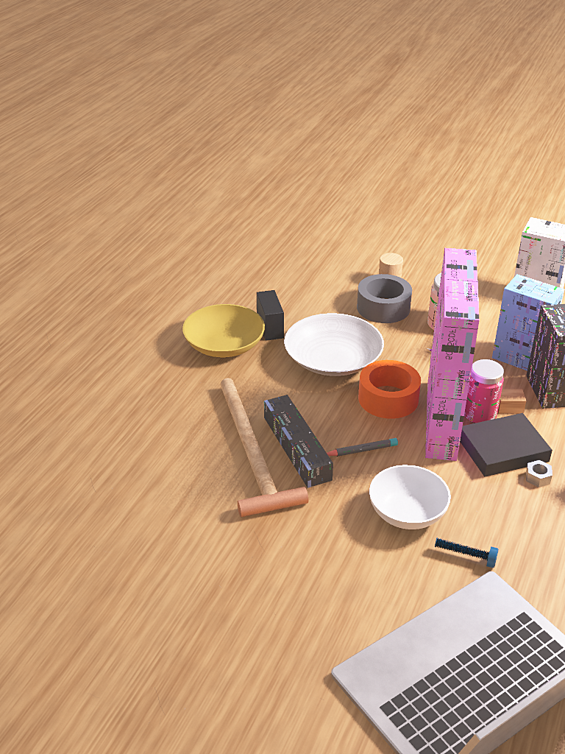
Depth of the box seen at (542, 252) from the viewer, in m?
1.86 meters
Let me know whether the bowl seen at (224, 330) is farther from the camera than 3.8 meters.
no
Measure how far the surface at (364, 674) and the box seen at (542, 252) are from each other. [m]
0.98 meters
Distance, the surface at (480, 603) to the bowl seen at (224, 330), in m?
0.79 meters
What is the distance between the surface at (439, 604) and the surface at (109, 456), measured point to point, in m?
0.61 meters
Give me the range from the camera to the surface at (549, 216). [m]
2.25 meters
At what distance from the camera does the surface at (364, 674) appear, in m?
1.25 meters
